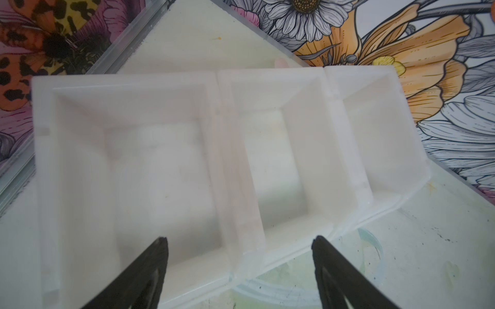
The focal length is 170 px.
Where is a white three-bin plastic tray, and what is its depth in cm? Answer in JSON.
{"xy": [236, 162], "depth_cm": 14.0}
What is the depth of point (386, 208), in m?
0.23
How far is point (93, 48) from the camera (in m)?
0.22
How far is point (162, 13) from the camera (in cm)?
23.5
